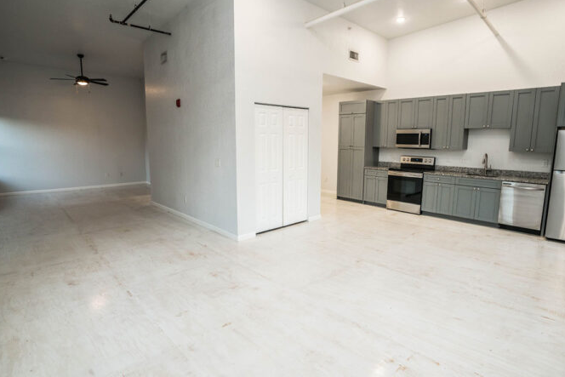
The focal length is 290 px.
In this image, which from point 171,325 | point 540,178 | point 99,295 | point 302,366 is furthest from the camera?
point 540,178

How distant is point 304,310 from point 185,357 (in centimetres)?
105

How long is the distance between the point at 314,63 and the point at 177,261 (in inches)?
157

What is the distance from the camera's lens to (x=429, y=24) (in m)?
5.95

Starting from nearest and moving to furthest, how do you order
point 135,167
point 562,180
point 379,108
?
point 562,180 → point 379,108 → point 135,167

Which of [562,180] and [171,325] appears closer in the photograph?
[171,325]

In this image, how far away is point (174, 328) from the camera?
7.98 ft

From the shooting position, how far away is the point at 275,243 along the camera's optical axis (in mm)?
4370

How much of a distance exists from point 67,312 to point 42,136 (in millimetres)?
8345

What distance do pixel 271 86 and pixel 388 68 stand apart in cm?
377

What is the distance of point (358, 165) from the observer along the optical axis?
688cm

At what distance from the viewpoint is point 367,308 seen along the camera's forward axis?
8.72 feet

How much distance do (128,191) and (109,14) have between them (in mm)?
5364

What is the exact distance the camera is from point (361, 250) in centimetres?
405

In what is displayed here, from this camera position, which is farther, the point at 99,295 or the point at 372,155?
the point at 372,155

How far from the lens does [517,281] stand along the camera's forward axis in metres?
3.14

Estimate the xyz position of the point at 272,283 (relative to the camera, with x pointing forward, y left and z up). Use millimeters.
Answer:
(3146, 102, -1029)

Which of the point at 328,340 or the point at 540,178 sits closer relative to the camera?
the point at 328,340

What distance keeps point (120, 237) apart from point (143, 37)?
445 centimetres

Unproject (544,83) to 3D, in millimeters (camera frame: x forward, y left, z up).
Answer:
(4878, -4511, 1803)

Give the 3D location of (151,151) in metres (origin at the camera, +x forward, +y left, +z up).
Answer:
(6.93, 3.10, 0.87)

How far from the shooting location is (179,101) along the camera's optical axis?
18.1ft

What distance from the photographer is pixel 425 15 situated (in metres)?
5.53
